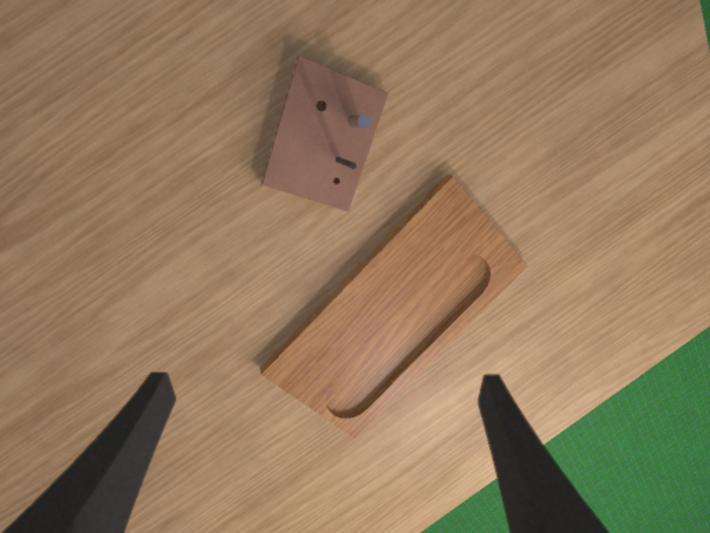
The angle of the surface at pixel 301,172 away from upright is 90°.
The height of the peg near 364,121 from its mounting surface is 2.7 centimeters.
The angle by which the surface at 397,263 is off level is 0°.
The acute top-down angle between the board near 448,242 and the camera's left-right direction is 44°.
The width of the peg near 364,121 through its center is 0.9 centimeters.
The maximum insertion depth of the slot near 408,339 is 0.7 centimeters.
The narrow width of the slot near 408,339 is 4.2 centimeters.
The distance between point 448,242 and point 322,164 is 11.9 centimeters.
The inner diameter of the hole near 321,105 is 0.7 centimeters.
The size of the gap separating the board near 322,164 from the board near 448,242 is 4.0 centimeters.
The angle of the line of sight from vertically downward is 23°.
